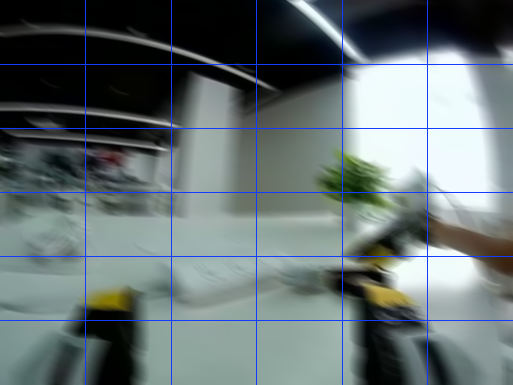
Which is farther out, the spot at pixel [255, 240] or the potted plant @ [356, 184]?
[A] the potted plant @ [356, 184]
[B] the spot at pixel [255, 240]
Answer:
[A] the potted plant @ [356, 184]
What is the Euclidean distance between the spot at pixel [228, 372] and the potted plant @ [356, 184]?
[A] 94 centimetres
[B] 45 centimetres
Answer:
[A] 94 centimetres
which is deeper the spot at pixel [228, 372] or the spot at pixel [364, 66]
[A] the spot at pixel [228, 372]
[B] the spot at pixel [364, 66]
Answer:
[B] the spot at pixel [364, 66]
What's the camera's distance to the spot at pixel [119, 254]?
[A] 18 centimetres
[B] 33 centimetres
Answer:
[B] 33 centimetres
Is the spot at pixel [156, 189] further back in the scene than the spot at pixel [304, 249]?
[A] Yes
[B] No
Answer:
[A] Yes
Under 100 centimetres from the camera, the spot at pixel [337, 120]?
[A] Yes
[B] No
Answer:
[B] No
